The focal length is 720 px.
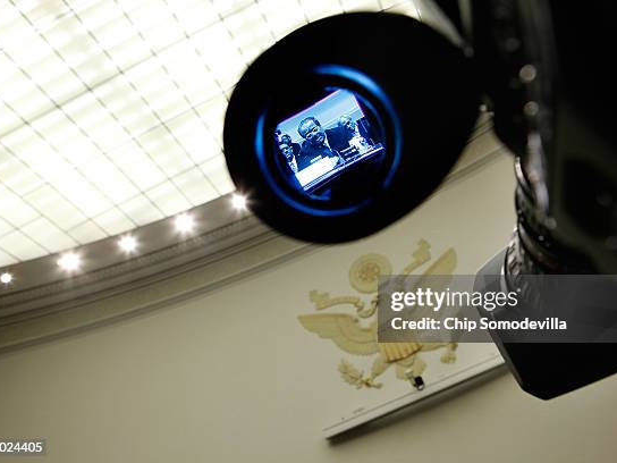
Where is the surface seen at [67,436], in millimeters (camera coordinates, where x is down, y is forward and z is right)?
(2238, 7912, -2635)

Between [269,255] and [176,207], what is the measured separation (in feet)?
3.90

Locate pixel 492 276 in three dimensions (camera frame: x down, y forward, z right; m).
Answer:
(0.13, 2.08, 0.53)

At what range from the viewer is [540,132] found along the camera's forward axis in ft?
2.59

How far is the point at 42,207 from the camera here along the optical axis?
7.90 meters

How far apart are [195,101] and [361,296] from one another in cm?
262

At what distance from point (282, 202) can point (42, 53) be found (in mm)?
6136

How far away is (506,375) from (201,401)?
10.3 feet

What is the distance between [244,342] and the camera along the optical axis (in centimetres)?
780

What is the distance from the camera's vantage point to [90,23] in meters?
6.42

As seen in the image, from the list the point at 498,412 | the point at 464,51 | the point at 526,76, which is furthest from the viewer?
the point at 498,412

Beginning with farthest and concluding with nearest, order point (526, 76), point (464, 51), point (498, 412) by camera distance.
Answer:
1. point (498, 412)
2. point (464, 51)
3. point (526, 76)

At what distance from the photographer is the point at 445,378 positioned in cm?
679

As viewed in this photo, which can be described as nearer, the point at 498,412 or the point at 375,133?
the point at 375,133

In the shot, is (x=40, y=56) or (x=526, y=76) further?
(x=40, y=56)

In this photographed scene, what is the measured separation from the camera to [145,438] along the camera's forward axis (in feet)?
24.9

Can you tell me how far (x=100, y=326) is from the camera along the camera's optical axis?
27.9 ft

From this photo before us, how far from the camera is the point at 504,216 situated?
735cm

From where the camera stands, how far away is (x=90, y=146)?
746cm

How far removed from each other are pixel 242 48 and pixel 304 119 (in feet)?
20.1

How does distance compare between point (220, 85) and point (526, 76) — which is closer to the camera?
point (526, 76)

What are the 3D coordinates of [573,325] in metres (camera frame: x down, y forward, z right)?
(0.23, 1.75, 0.64)

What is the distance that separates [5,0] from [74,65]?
0.84 metres
